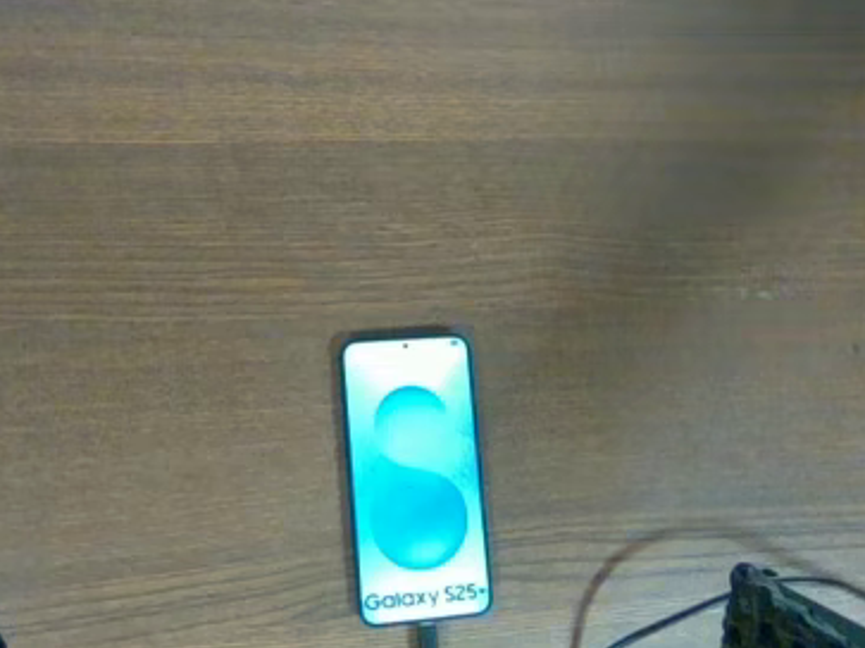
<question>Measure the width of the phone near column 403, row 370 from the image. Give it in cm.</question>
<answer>7.8 cm</answer>
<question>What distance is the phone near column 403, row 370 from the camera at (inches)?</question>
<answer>17.4 in</answer>
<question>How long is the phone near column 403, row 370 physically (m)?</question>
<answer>0.159 m</answer>
